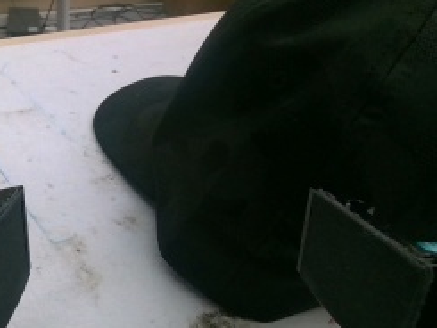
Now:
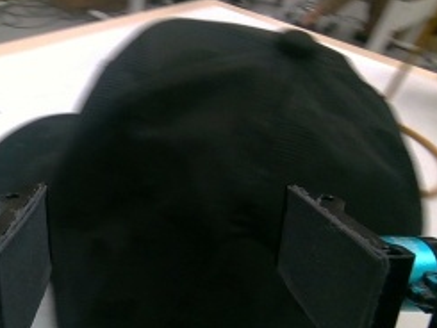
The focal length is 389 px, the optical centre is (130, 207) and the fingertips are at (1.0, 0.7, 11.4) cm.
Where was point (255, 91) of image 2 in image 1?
out of view
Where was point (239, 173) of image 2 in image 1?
[377, 68]
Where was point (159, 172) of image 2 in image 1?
[288, 74]
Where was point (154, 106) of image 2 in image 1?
[289, 15]
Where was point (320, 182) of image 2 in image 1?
out of view
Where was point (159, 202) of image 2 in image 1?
[285, 102]
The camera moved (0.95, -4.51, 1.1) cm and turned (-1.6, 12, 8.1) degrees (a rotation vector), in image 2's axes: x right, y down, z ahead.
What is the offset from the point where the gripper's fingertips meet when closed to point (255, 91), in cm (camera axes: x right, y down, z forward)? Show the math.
Same point in image 1: out of view, so can't triangulate
Depth ≈ 12.8 cm
Right of the camera = (x - centre x) · depth / focal length = (255 - 130) · 12.8 / 389 = 4.1 cm
Down from the camera = (y - centre y) · depth / focal length = (91 - 207) · 12.8 / 389 = -3.8 cm
From the fingertips = (right, down, depth) - fingertips = (4.1, -3.8, 12.8) - (1.0, 0.7, 11.4) = (3.1, -4.5, 1.4) cm
Between the fingers? no
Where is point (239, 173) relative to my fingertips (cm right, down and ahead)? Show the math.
Same point in image 1: (377, 68)
Lens distortion: small
Without the rotation = (377, 68) rotated by (1.6, -12, -8.1) degrees = (257, 44)
Disparity in y = 44 - 173 = -129 px
Pixels from centre = 44 - 207 = -163 px
Depth = (focal length · move down - pixels from centre · move ahead) / disparity = (389 · (-4.51) - (-163) · 1.1) / (-129) = (-1754.39 - (-179.3)) / (-129) = -1575.09 / (-129) = 12.2 cm
Right of the camera = (x - centre x) · depth / focal length = (239 - 130) · 12.2 / 389 = 3.4 cm
Down from the camera = (y - centre y) · depth / focal length = (173 - 207) · 12.2 / 389 = -1.1 cm
From the fingertips = (right, down, depth) - fingertips = (3.4, -1.1, 12.2) - (1.0, 0.7, 11.4) = (2.4, -1.8, 0.8) cm
Between the fingers? maybe
